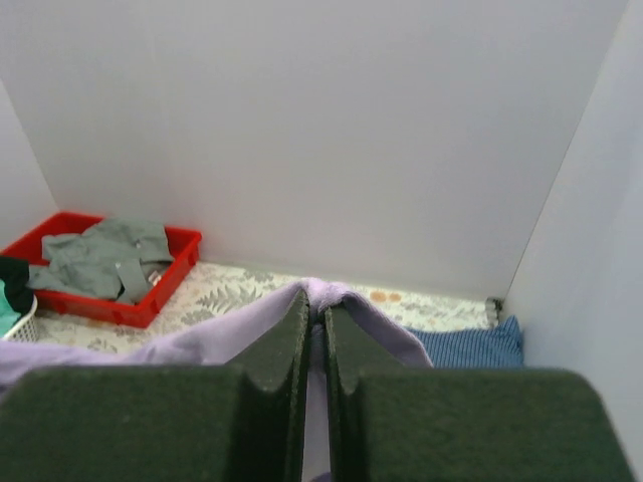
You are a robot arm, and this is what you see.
A string stretched from the spot at pixel 497,278 to the spot at pixel 502,350 would measure 8.4 inches.
In camera coordinates, the spot at pixel 502,350 has a depth of 30.0 inches.
The estimated distance from the spot at pixel 47,157 to the spot at pixel 57,128 is 4.1 inches.
Looking at the spot at pixel 21,268 and the spot at pixel 57,128, the camera sits closer to the spot at pixel 21,268.
When the spot at pixel 35,268 and the spot at pixel 47,157 are compared by camera distance, the farther is the spot at pixel 47,157.
